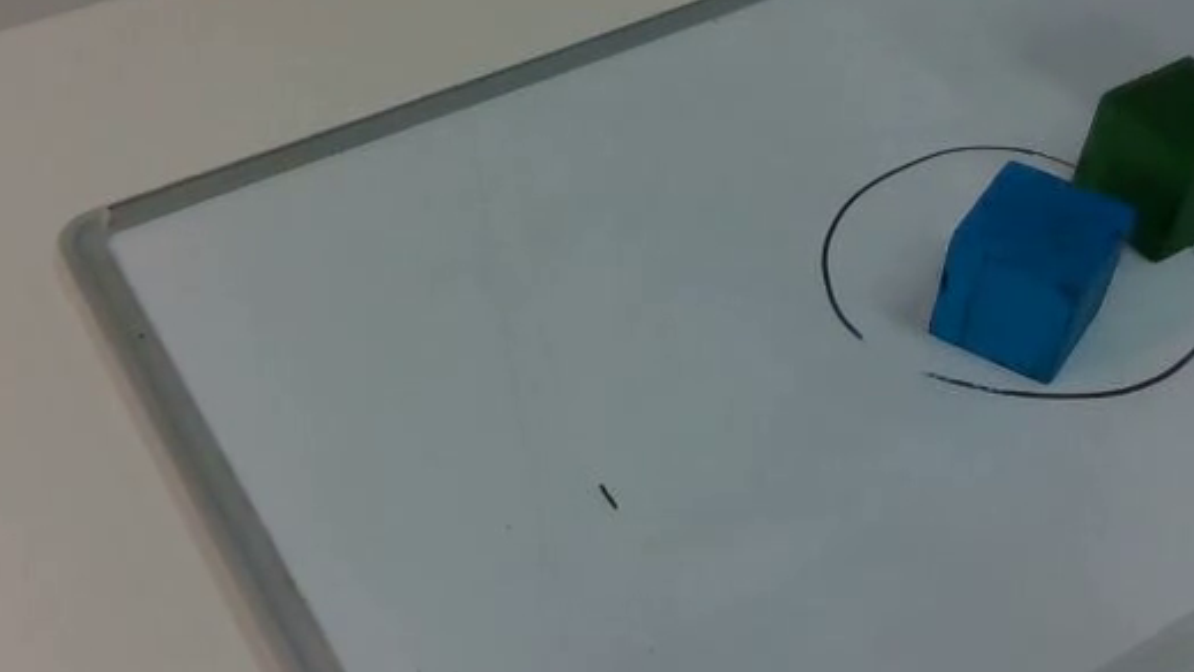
how wide the blue cube at pixel (1036,249) is?

2.3 inches

The blue cube at pixel (1036,249) — depth?

19.1 inches

How far back from the lens is the green cube at pixel (1181,146)?

20.3 inches

